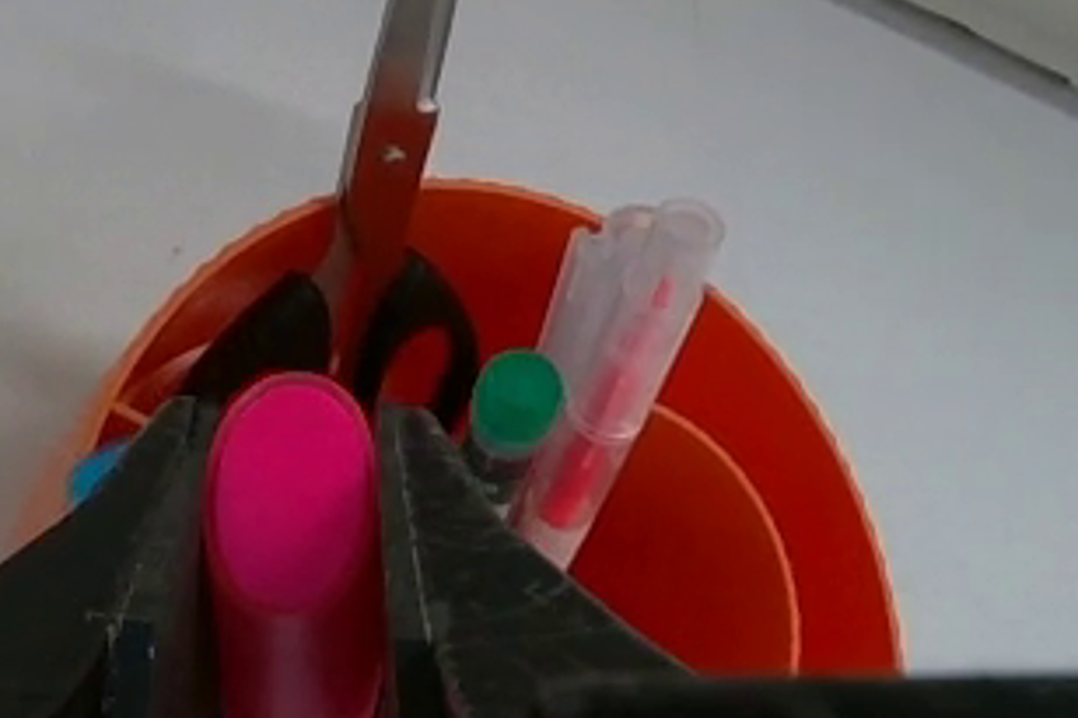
depth from camera for the green cap located at [519, 387]
(A) 10.1 in
(B) 6.7 in
(C) 4.5 in
=> B
Teleop here, how wide is the green cap located at [519, 387] so I can set the jaws?
=> 0.4 in
distance camera the pink cap located at [295, 569]
(A) 9.7 in
(B) 6.5 in
(C) 4.4 in
(D) 3.0 in
=> C
